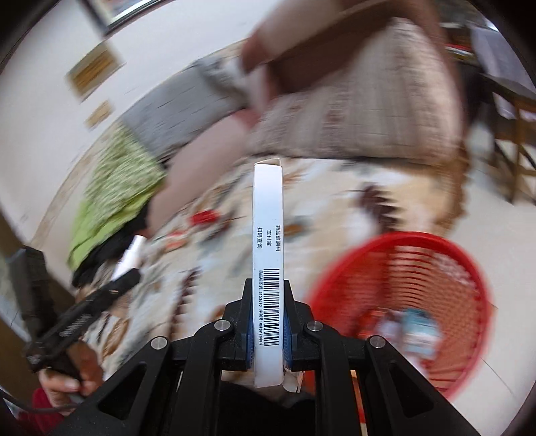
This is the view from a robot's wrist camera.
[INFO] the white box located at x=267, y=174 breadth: 0.5 in
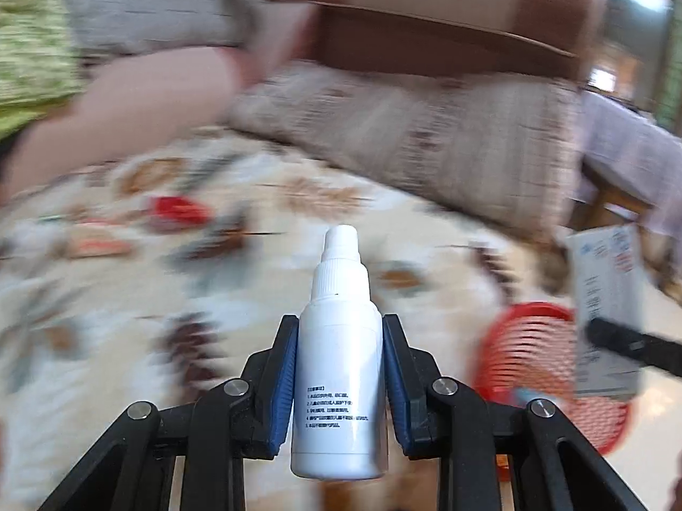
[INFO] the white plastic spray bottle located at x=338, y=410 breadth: 1.0 in
